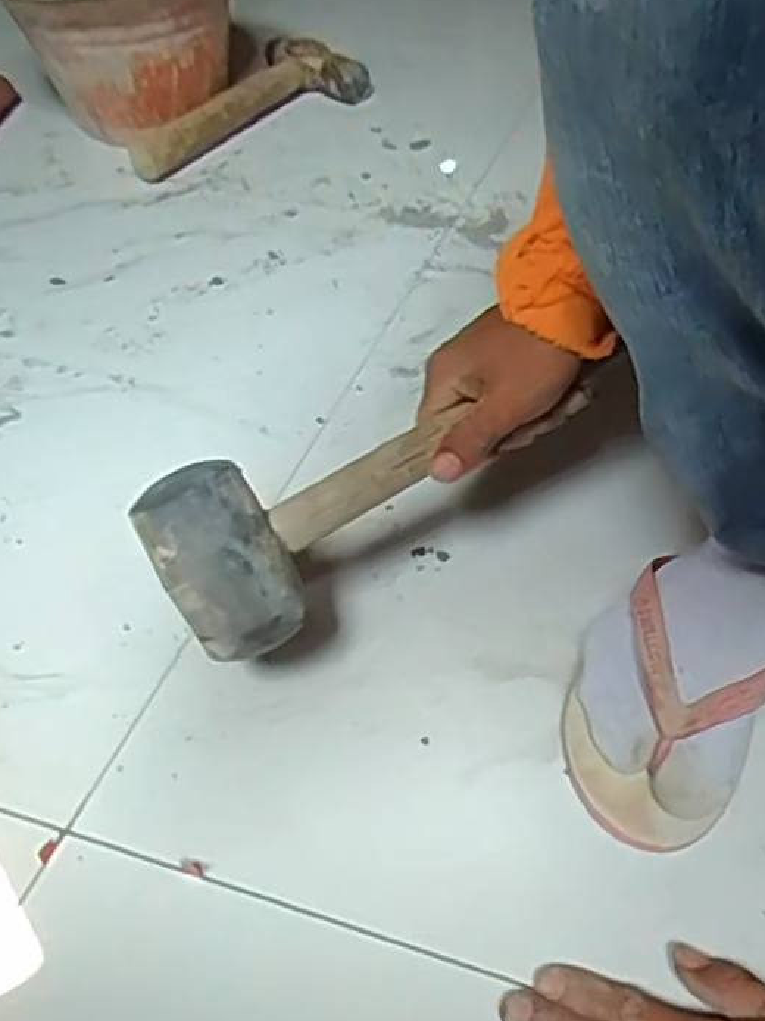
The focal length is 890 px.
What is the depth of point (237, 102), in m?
0.881
